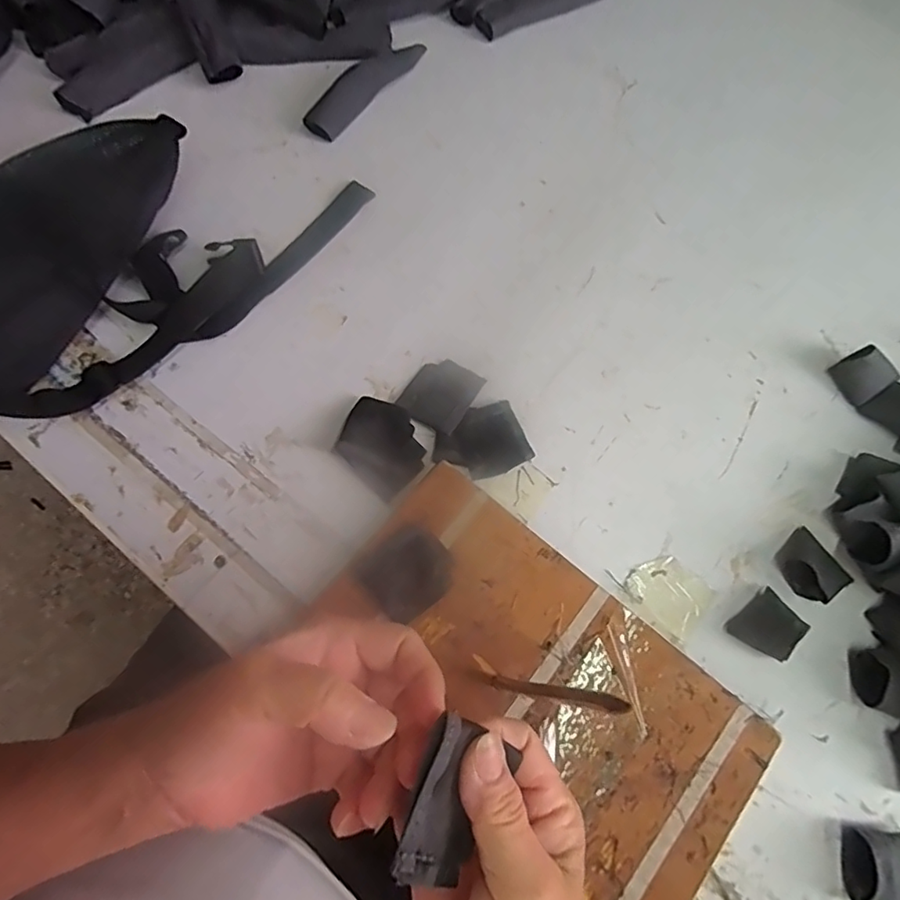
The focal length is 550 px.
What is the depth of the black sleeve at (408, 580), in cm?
36.6
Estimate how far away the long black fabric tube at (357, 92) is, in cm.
50.5
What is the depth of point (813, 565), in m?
0.366
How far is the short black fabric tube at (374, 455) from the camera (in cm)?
39.8
